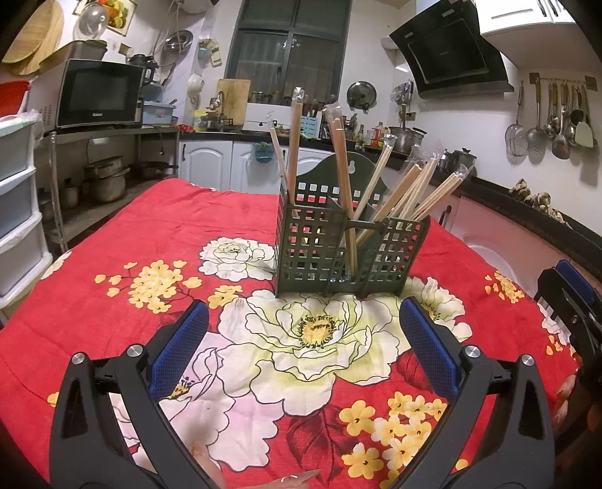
Question: For the point at [145, 180] and the green caddy seen at [349, 250], how much farther from the camera is the first? Round it.
Answer: About 0.97 m

Question: Going by depth from the camera, is the point at [368, 423] the nearer one relative to the bench seen at [112, 263]?
Answer: Yes

Question: depth of the point at [453, 178]
Round it.
Answer: About 0.22 m

Question: between the point at [325, 438] and the point at [385, 82] which is further from camera
Answer: The point at [385, 82]

Question: Work out how far the point at [315, 209] is from the camera's viewpoint. Round it.
Answer: About 0.22 m

Question: Please tell me the depth of the point at [259, 153] as seen from the camera. Round it.
Answer: About 1.51 m

Question: How far apart are the bench seen at [112, 263] and the green caddy seen at [349, 250] in real space, point to point? Round it.
Answer: About 0.31 m

Question: What's the length of the vector from the point at [385, 82] to the point at [453, 178]? Round it.
Answer: About 2.33 m

